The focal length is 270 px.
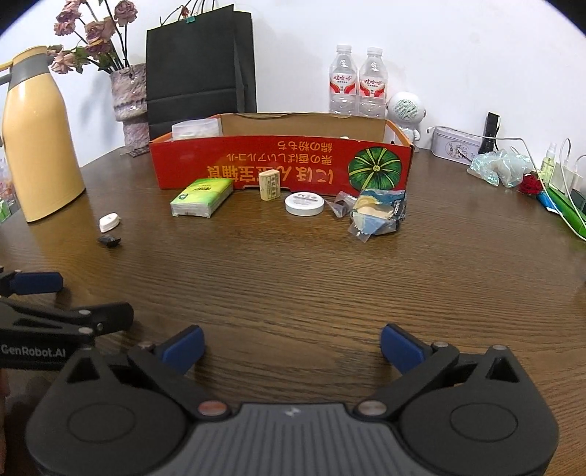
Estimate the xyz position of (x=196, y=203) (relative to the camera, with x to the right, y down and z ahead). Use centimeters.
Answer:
(-10.1, -6.0, 26.1)

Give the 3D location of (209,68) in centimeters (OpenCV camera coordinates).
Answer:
(-17.9, -41.0, 44.6)

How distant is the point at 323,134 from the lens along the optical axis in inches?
18.13

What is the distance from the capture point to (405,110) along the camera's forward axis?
0.46m

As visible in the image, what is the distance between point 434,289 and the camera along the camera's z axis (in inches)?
7.34

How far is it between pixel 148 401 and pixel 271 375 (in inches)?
3.60

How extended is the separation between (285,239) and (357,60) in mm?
505

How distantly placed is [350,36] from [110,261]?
624 mm

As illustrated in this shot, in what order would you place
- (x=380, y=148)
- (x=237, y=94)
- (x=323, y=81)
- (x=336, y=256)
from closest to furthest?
(x=336, y=256) → (x=380, y=148) → (x=237, y=94) → (x=323, y=81)

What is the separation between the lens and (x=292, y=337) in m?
0.16

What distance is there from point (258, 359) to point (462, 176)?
0.47 metres

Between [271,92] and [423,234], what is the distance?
527 millimetres

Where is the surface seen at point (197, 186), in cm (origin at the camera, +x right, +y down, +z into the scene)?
(-11.1, -8.7, 28.8)

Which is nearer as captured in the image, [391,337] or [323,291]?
[391,337]

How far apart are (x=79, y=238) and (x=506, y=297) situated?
445 mm

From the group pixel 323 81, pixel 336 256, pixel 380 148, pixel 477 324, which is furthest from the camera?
pixel 323 81

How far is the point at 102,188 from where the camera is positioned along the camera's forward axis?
38.0 centimetres

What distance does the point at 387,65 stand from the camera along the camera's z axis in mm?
463

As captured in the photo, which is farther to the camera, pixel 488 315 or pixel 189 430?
pixel 488 315

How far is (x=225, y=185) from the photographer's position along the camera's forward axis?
0.957 ft

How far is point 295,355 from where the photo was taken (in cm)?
14.8

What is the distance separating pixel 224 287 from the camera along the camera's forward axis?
0.19m

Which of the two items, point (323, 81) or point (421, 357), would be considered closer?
point (421, 357)
